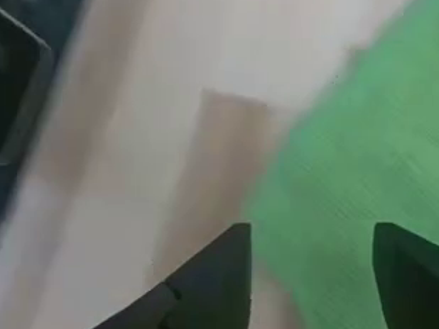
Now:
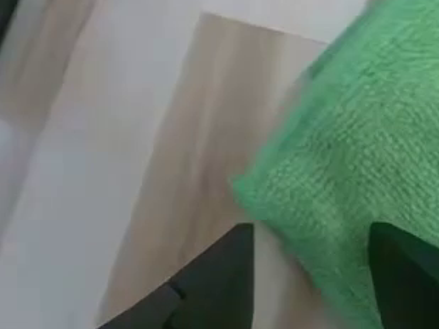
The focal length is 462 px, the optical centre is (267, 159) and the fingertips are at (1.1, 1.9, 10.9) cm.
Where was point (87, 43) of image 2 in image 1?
[112, 118]
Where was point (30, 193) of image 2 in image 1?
[65, 244]
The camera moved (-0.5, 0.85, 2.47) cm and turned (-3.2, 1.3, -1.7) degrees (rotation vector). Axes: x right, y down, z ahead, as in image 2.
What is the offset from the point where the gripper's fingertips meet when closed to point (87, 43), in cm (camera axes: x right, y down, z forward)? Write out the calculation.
Match in image 1: (112, 118)
Lens distortion: small
Without the rotation = (112, 118) rotated by (3.2, -1.3, 1.7) degrees = (101, 87)
Parallax in y = 87 − 43 = 44 px
Pixels from centre = 87 − 159 = -72 px
Depth = (focal length × move down − pixels from centre × move ahead) ÷ parallax = (462 × 0.85 − (-72) × 2.47) ÷ 44 = (392.7 − (-177.84)) ÷ 44 = 570.54 ÷ 44 = 13.0 cm
Right of the camera = (x − centre x) × depth ÷ focal length = (87 − 267) × 13.0 ÷ 462 = -5.1 cm
Down from the camera = (y − centre y) × depth ÷ focal length = (43 − 159) × 13.0 ÷ 462 = -3.3 cm
Offset = (right, down, depth) − fingertips = (-5.1, -3.3, 13.0) − (1.1, 1.9, 10.9) = (-6.2, -5.2, 2.1) cm
Is that point where the fingertips would close? no
